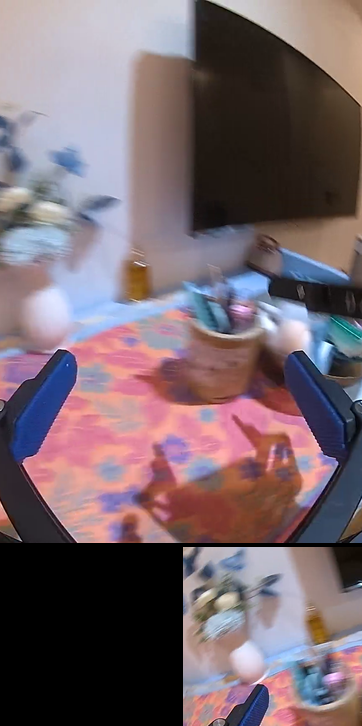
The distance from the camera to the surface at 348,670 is 8.3 inches.
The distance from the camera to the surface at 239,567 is 16.1 inches.
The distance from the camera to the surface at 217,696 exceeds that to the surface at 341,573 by 7.2 inches.
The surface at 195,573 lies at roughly 18.2 inches from the camera.
